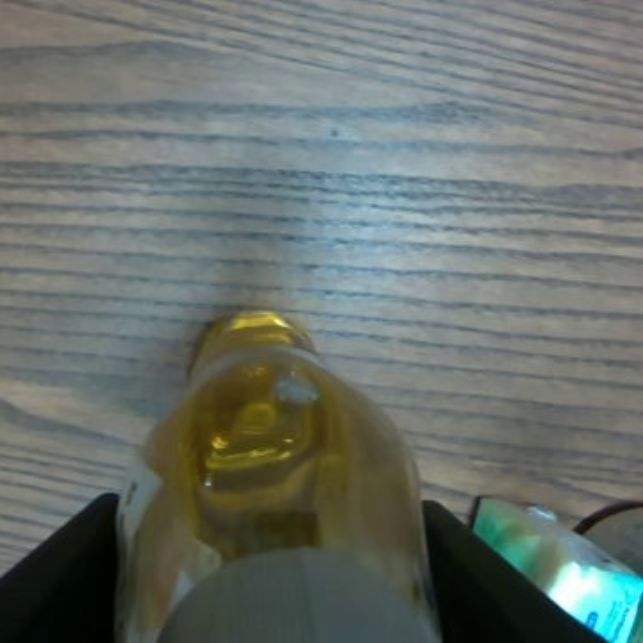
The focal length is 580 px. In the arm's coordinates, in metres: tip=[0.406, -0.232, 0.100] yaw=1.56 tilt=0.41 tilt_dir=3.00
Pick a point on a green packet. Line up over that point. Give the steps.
Green packet: pixel (583, 579)
Where the gripper would land: (263, 528)
Gap right in the picture ≈ 0.088 m
Gap up in the picture ≈ -0.037 m
Picture right, in the arm's axes = (cos(yaw), sin(yaw)) = (cos(1.56), sin(1.56)) = (0.011, 1.000)
Picture up, in the arm's axes = (-sin(yaw), cos(yaw)) = (-1.000, 0.011)
Move = gap right × picture right + gap up × picture up = 0.088 × (0.011, 1.000) + (-0.037) × (-1.000, 0.011) = (0.038, 0.088) m
New position = tip + move = (0.406, -0.232) + (0.038, 0.088) = (0.444, -0.144) m
Distance to move = √(0.038² + 0.088²) = 0.096 m
Lined up before the move (within 0.02 m)? 0.096 ≥ 0.02, so no
